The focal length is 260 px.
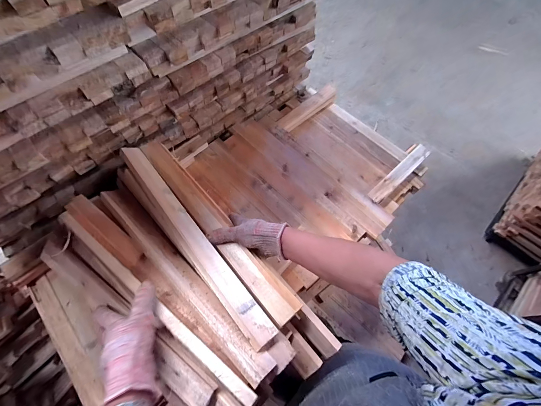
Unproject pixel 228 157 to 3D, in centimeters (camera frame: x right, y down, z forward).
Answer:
(-12.2, -13.2, 76.4)

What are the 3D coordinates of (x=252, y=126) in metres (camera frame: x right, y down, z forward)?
(-0.054, -0.237, 0.808)

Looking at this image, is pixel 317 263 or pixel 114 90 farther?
pixel 114 90

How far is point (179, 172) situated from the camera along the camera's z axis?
56.8 centimetres

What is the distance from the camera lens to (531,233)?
1566 millimetres

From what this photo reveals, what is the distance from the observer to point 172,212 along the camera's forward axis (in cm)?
49.2

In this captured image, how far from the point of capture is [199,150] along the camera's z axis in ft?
2.434

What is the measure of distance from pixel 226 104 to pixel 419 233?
178.3cm

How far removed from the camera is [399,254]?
5.891 feet

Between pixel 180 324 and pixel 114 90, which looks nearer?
pixel 180 324

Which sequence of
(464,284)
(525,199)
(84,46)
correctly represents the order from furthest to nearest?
(464,284) > (525,199) > (84,46)

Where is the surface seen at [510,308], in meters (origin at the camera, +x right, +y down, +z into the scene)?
(1.463, 0.643, 1.594)

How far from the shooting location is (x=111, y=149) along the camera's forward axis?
59.5 centimetres

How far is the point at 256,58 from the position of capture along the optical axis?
2.353 ft

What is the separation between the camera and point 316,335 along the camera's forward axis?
1.579ft

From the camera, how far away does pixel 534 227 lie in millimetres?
1535

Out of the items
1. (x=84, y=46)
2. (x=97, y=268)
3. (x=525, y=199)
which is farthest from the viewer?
(x=525, y=199)

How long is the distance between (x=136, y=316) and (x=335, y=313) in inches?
43.29

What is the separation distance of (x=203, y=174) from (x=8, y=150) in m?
0.389

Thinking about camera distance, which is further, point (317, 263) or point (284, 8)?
point (284, 8)

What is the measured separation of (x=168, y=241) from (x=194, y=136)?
37.4 centimetres

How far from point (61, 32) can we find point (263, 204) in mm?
505

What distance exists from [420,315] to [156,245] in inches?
16.67
